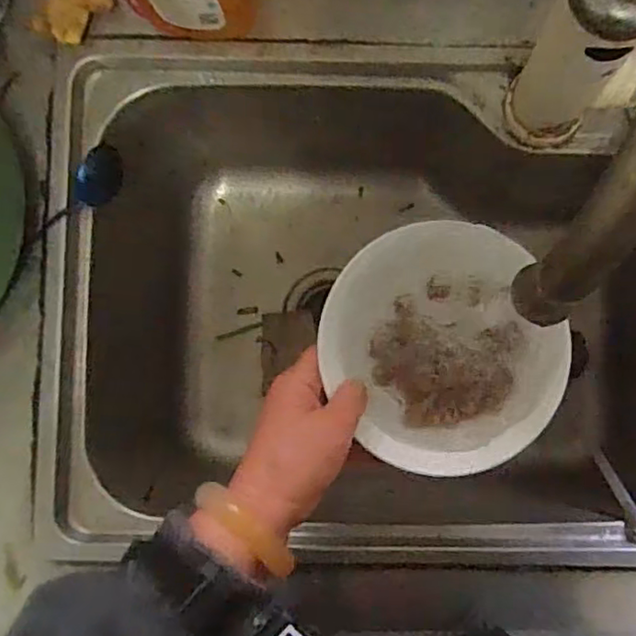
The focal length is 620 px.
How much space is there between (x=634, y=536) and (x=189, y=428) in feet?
1.568

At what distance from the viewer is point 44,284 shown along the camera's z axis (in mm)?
547

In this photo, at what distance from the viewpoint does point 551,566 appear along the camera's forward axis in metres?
0.494

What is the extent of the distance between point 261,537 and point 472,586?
0.235 m

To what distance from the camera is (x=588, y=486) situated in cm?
65.1

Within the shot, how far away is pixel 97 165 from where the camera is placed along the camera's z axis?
54.0 cm

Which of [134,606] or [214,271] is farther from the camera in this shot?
[214,271]

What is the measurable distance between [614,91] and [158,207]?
1.583 feet

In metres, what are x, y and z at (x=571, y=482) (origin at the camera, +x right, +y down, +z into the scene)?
(0.281, 0.184, 0.659)

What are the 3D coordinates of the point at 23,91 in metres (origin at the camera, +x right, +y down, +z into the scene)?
(-0.243, -0.189, 0.557)

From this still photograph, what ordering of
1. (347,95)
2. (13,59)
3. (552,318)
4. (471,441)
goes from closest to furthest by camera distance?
(552,318), (471,441), (13,59), (347,95)

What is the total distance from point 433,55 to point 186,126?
299 mm

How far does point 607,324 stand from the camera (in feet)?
2.176

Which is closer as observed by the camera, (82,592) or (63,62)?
(82,592)

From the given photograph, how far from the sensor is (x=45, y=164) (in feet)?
1.819

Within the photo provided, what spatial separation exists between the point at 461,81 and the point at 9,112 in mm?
382

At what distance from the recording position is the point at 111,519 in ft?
1.783

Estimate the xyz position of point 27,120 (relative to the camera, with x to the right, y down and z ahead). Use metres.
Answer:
(-0.239, -0.164, 0.554)

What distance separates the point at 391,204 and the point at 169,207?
0.256 meters

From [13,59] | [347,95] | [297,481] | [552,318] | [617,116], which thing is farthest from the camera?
[347,95]

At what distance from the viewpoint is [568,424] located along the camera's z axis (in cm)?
67.6

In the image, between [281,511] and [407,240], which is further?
[407,240]

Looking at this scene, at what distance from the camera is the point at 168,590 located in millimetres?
342
